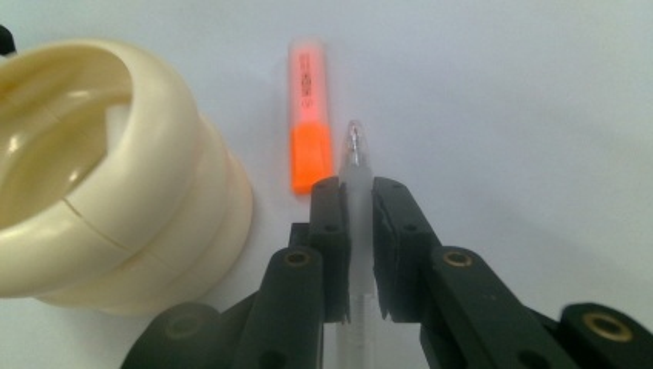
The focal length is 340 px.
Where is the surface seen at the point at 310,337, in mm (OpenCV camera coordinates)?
(-2, 23, 49)

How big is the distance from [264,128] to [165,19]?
0.521 feet

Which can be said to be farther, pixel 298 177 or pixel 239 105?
pixel 239 105

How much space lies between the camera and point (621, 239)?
16.5 centimetres

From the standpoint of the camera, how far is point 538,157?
0.189 meters

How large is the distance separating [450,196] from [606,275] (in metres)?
0.079

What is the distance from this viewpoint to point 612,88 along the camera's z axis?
0.666ft

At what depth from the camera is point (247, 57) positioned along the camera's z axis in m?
0.254

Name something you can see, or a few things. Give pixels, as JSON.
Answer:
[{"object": "clear pen", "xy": [354, 165]}]

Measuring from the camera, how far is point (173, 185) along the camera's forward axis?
0.114 meters

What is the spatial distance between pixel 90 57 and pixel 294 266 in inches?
5.11

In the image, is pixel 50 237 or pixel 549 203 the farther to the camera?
pixel 549 203

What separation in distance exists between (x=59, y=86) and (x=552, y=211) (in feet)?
0.809

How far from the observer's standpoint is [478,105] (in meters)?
0.210

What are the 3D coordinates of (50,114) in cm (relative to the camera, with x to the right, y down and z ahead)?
(-12.8, -3.2, 15.4)

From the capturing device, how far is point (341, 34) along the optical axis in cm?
25.3

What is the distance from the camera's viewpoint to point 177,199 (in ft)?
0.389

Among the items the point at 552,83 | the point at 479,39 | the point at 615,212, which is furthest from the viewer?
the point at 479,39
